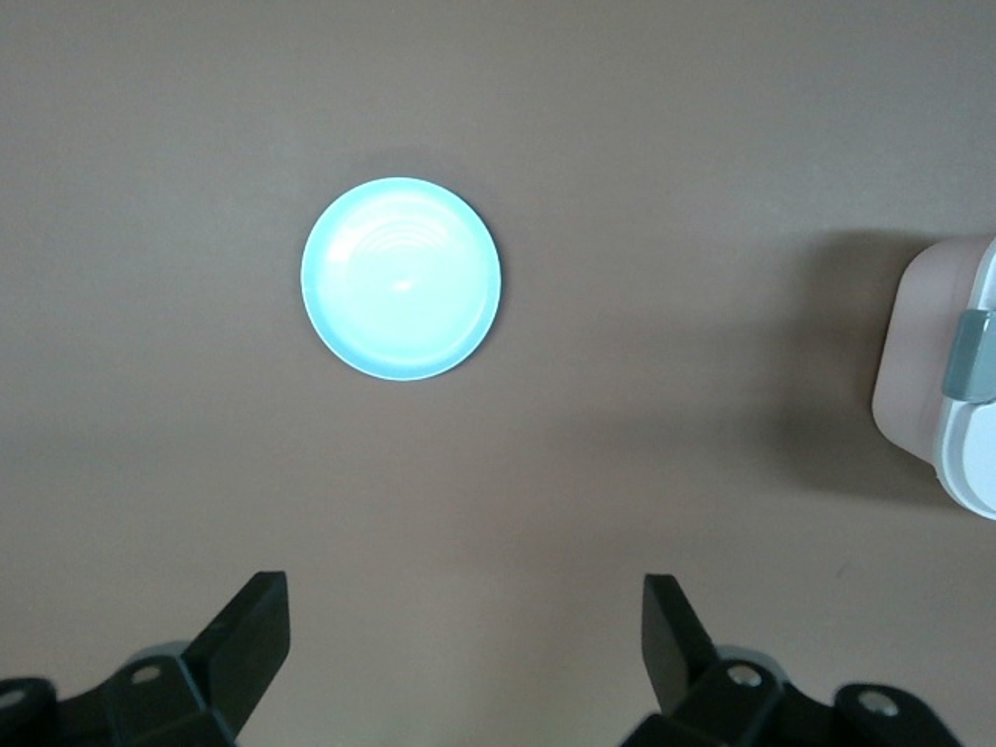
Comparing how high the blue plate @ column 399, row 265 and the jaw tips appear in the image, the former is higher.
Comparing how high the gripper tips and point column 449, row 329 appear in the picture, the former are lower.
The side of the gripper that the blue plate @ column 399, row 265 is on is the left.
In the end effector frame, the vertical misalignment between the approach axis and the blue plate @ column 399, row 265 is 134 mm up.
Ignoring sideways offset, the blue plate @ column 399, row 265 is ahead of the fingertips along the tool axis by 413 mm.
